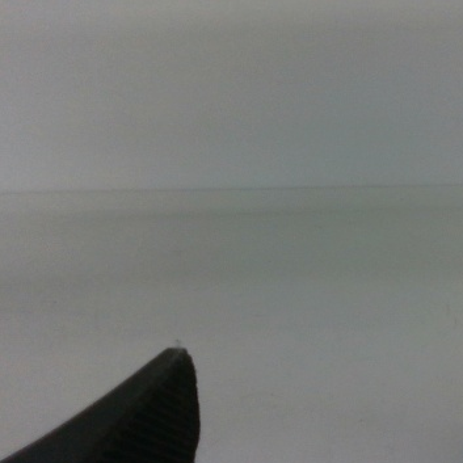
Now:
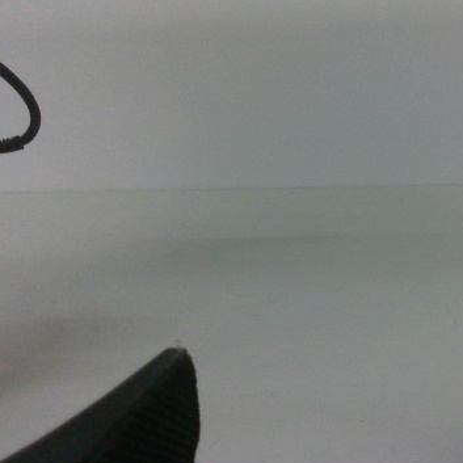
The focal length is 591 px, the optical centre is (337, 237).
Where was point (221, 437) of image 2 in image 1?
[219, 437]
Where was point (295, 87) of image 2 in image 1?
[294, 86]
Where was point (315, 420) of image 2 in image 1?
[314, 420]
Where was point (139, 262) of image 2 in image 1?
[138, 262]
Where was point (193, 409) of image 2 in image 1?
on the gripper
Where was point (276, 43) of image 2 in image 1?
[275, 43]
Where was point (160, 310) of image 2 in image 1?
[159, 310]
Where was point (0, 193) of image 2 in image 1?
out of view
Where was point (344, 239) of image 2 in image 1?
[343, 239]
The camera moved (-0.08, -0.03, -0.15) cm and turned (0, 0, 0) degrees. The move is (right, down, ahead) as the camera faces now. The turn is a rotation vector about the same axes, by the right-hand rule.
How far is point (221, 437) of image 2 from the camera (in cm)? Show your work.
In image 1: (219, 437)
Lens distortion: small
Corrected for the turn = (219, 437) rotated by (0, 0, 0) degrees = (219, 437)
Shift in x = 219 - 221 = -2 px, too small to triangulate
Estimated depth ≈ 33.9 cm
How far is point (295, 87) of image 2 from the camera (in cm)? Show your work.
In image 1: (294, 86)
Lens distortion: small
Corrected for the turn = (294, 86) rotated by (0, 0, 0) degrees = (294, 86)
Shift in x = 294 - 295 = -1 px, too small to triangulate
Estimated depth ≈ 60.3 cm
